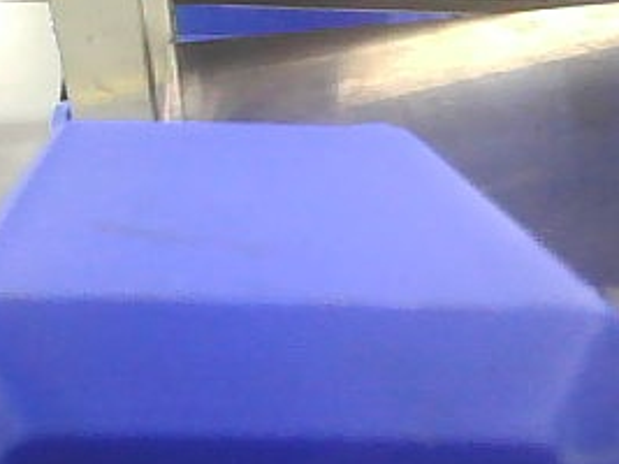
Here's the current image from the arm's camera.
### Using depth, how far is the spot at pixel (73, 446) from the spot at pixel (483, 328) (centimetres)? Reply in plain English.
Straight-line distance, the spot at pixel (73, 446) to the spot at pixel (483, 328): 2.5 cm.

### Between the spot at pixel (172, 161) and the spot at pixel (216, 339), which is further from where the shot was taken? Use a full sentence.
Out of the spot at pixel (216, 339) and the spot at pixel (172, 161), the one further from the camera is the spot at pixel (172, 161).

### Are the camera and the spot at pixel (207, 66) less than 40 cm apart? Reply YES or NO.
NO

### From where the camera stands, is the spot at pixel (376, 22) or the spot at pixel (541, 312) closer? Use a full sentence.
Of the two, the spot at pixel (376, 22) and the spot at pixel (541, 312), the one nearest the camera is the spot at pixel (541, 312).

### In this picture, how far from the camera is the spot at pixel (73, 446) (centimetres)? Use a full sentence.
Looking through the camera, the spot at pixel (73, 446) is about 6.6 cm away.

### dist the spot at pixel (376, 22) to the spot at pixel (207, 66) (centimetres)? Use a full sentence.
Measured point to point, the spot at pixel (376, 22) and the spot at pixel (207, 66) are 10.4 cm apart.

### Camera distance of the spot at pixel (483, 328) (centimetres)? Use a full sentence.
Measured from the camera, the spot at pixel (483, 328) is 7.0 cm away.

